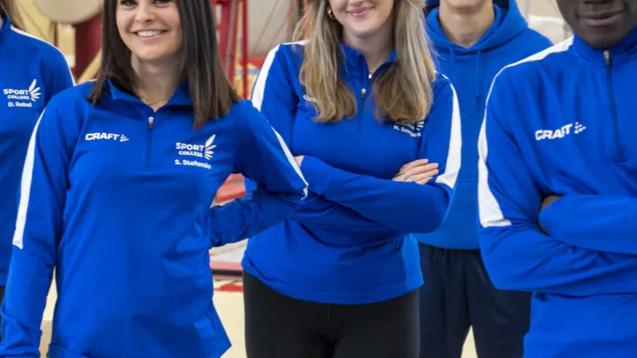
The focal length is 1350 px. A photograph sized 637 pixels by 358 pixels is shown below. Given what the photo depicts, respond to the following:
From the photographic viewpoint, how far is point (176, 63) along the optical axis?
231 cm

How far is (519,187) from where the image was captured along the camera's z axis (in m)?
2.01

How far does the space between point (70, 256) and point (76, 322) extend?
0.35 feet

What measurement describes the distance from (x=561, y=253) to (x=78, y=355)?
2.61 ft

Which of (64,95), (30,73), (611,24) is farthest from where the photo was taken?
(30,73)

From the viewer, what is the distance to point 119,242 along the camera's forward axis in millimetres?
2177

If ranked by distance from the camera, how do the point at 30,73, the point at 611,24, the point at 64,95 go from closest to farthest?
1. the point at 611,24
2. the point at 64,95
3. the point at 30,73

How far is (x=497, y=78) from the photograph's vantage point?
6.65 feet

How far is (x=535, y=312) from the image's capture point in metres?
1.99

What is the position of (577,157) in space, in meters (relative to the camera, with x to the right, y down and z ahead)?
(0.37, -0.03, 1.94)

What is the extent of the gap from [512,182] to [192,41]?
2.02 ft

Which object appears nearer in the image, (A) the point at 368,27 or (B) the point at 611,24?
(B) the point at 611,24

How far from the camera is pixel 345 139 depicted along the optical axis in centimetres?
259

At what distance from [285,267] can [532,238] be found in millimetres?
696

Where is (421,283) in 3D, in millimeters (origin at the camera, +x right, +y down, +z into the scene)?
(203, 207, 2649)

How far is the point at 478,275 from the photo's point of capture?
3.08 meters

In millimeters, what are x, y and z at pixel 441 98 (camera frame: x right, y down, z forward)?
(243, -159, 2656)

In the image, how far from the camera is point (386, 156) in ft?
8.46

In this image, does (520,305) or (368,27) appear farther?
(520,305)

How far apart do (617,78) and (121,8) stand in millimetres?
844

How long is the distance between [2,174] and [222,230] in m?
0.56

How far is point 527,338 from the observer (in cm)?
198

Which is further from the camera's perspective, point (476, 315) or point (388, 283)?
point (476, 315)
